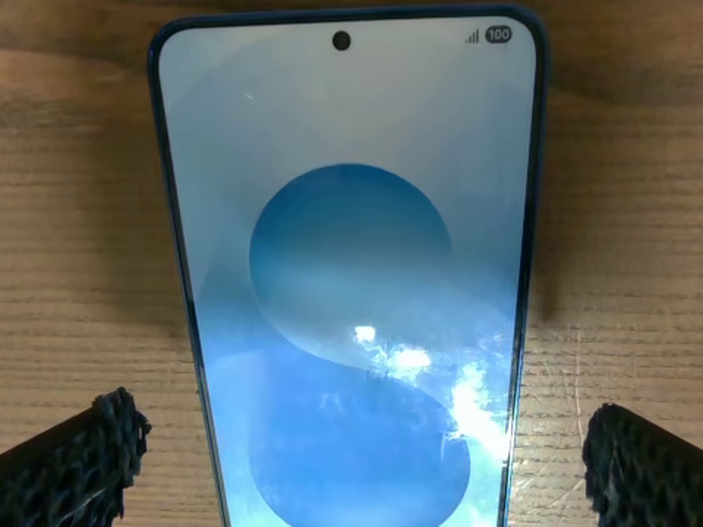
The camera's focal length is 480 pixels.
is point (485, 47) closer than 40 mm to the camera no
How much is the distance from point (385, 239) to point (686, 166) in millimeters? 66
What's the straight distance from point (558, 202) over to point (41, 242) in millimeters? 120
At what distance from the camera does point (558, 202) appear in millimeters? 103
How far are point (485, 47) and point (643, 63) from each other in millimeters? 35
